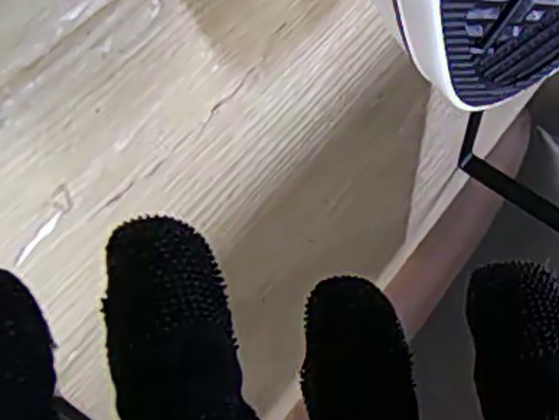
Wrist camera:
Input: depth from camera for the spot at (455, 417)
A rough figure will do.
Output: 47 centimetres
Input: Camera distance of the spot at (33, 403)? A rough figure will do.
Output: 9 centimetres
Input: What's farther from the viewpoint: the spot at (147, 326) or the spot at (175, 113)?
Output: the spot at (175, 113)
